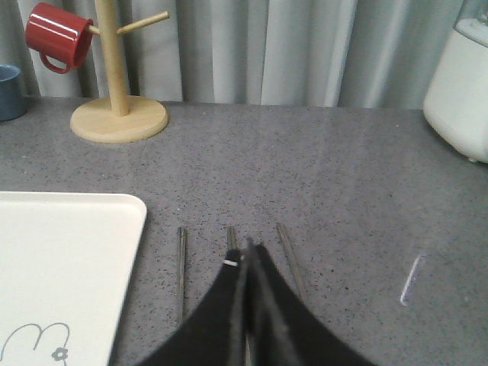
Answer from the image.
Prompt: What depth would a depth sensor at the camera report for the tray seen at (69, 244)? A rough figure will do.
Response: 39 centimetres

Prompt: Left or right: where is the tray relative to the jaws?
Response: Left

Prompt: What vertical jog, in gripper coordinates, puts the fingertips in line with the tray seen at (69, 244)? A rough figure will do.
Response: Down by 13 centimetres

